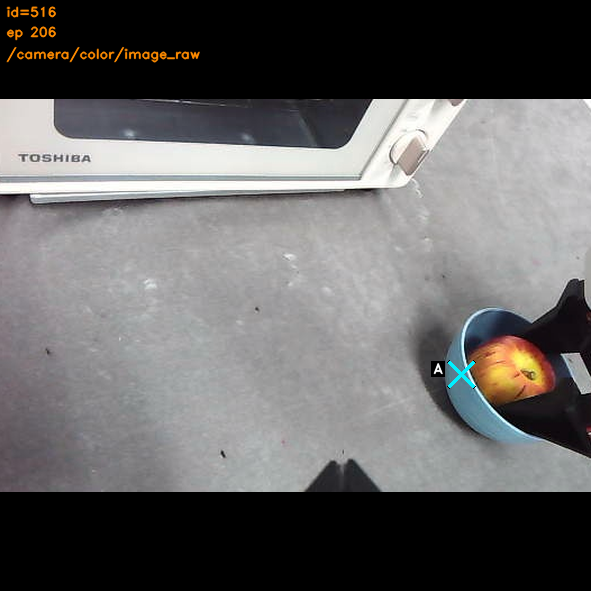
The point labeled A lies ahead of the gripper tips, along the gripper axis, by 26.9 cm.
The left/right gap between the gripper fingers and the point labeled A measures 9.3 cm to the right.
